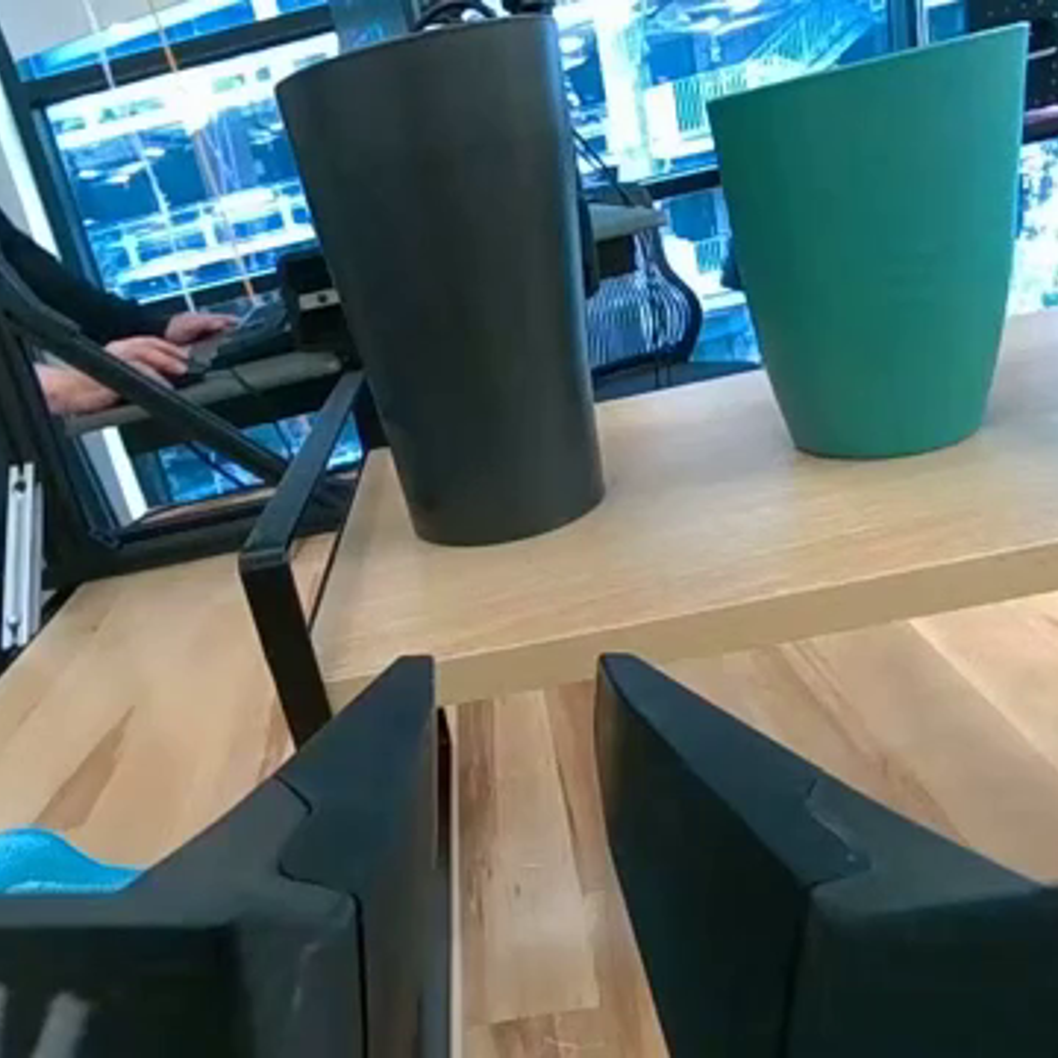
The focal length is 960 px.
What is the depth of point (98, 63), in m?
3.417
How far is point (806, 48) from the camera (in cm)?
335.7
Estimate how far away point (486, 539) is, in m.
0.274
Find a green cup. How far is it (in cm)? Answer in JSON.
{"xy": [865, 148], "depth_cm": 22.7}
